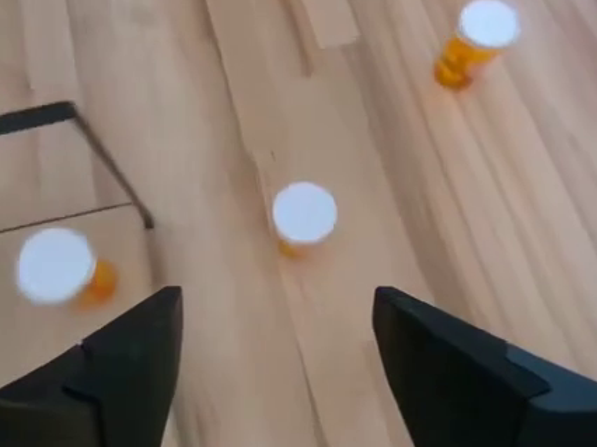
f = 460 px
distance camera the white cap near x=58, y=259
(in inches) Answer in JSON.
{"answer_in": 10.6}

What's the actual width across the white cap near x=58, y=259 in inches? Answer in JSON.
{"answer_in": 1.8}

